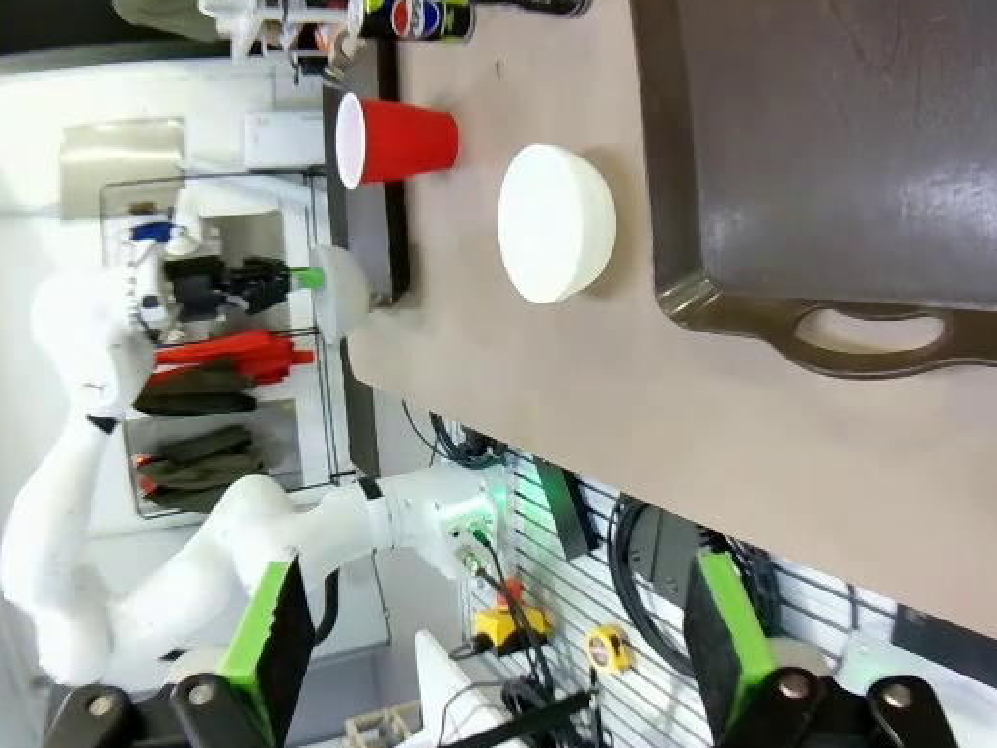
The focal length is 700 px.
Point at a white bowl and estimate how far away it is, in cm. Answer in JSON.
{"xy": [557, 203], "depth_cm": 46.3}
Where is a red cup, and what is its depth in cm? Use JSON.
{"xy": [389, 142], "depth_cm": 64.4}
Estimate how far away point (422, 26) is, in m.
0.602
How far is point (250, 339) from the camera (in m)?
4.318
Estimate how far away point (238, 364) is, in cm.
433.0
